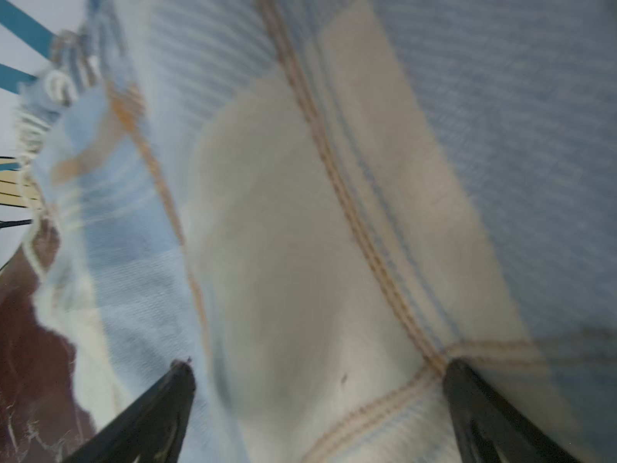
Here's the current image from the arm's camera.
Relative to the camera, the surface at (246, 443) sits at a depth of 111 millimetres.
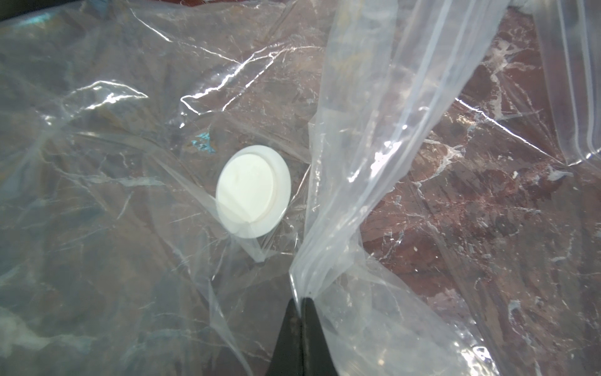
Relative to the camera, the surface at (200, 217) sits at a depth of 160 millimetres.
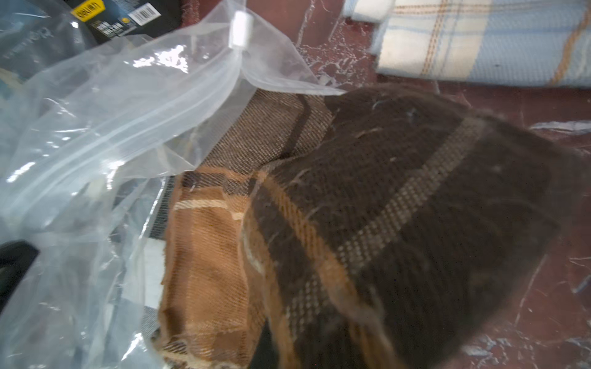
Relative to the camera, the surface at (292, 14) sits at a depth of 277 millimetres.
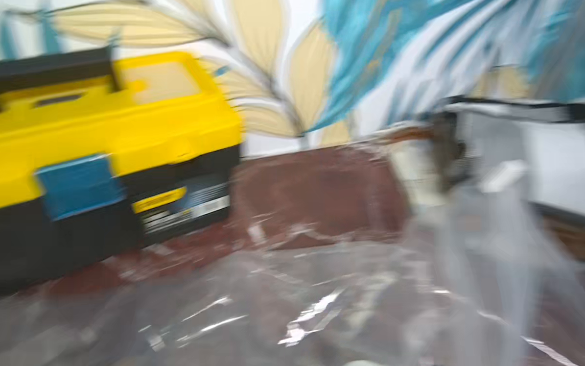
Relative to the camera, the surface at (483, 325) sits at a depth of 391 millimetres.
